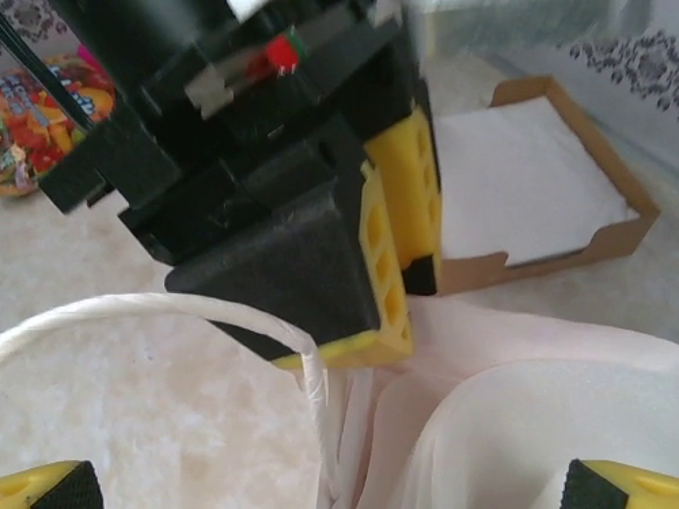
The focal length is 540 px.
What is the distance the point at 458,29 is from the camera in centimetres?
10.9

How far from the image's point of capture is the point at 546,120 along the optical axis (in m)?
0.570

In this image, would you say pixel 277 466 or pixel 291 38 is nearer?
pixel 291 38

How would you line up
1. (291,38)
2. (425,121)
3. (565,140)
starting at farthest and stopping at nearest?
(565,140) → (425,121) → (291,38)

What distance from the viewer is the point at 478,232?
1.567 feet

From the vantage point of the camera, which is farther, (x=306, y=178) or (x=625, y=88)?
(x=625, y=88)

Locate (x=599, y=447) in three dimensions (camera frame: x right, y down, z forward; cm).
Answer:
(8.6, 6.3, 17.2)

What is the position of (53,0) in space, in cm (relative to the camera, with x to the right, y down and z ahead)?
(-6.6, -5.9, 12.5)

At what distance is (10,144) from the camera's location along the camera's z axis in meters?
0.554

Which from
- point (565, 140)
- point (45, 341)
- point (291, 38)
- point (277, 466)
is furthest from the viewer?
point (565, 140)

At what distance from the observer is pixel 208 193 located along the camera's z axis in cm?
12.5

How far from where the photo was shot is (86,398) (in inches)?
16.74

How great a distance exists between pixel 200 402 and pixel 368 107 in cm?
32.9

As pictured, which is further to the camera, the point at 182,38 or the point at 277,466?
the point at 277,466

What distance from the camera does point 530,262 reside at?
1.529ft

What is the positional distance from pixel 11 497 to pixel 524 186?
501mm

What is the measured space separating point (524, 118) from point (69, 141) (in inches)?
19.01

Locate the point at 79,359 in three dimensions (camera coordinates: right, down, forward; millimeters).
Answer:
(-223, 90, 448)

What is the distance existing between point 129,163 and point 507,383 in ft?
0.445

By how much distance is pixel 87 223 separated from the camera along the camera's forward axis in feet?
1.784

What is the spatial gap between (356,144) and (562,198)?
1.390ft

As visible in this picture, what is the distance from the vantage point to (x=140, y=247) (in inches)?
20.51

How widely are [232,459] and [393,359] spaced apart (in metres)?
0.293
